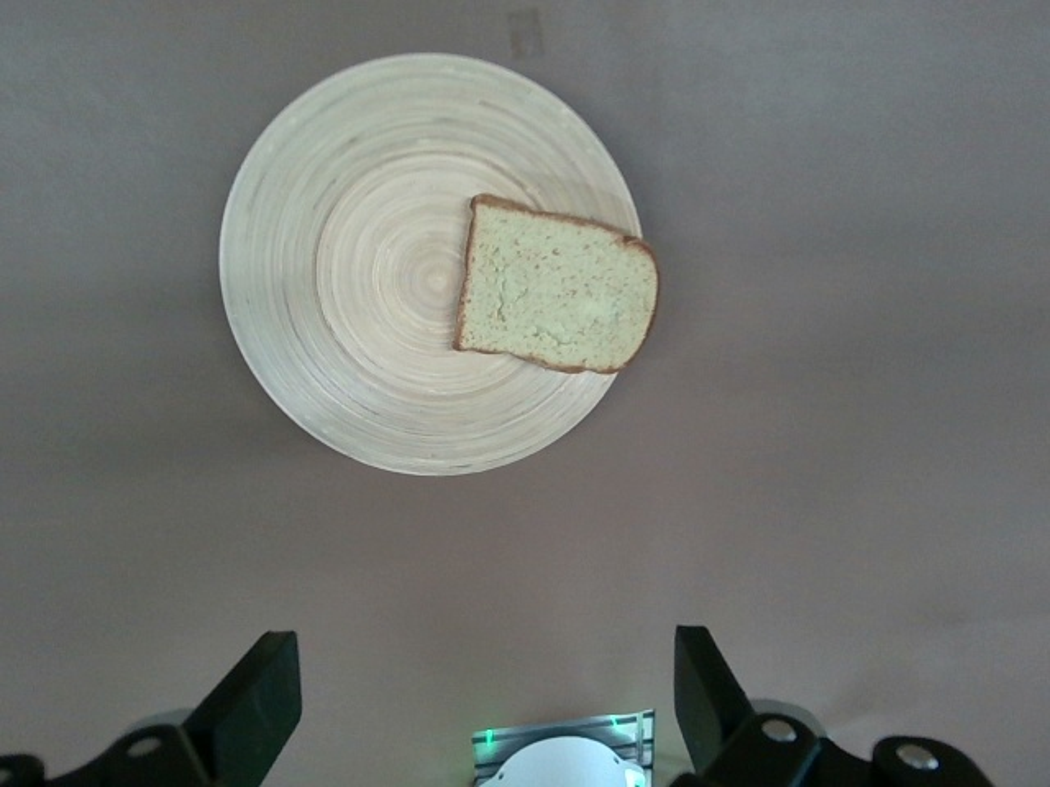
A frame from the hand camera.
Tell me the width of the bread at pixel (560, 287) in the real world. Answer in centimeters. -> ~13.9 centimeters
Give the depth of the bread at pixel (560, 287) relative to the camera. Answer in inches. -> ~18.2 inches
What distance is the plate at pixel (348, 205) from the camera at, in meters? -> ~0.458 meters
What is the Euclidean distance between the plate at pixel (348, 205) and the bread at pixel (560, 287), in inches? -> ~6.4 inches
